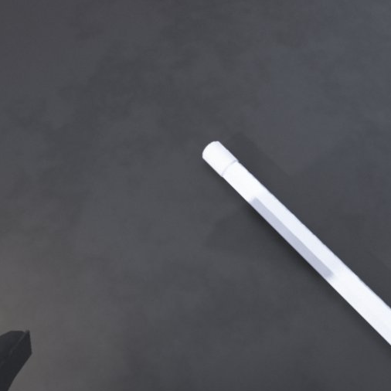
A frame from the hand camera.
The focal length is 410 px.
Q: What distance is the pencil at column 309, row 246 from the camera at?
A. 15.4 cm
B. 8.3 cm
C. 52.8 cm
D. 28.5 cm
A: A
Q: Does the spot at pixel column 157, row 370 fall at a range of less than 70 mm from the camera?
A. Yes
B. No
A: B
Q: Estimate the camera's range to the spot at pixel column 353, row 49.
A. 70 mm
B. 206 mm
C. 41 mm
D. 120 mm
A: B
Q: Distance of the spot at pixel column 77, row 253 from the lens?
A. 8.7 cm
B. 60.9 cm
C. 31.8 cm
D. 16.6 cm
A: D
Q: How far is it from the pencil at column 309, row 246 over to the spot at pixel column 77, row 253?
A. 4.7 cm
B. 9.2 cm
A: B
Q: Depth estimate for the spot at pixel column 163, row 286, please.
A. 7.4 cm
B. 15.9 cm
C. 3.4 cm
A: B
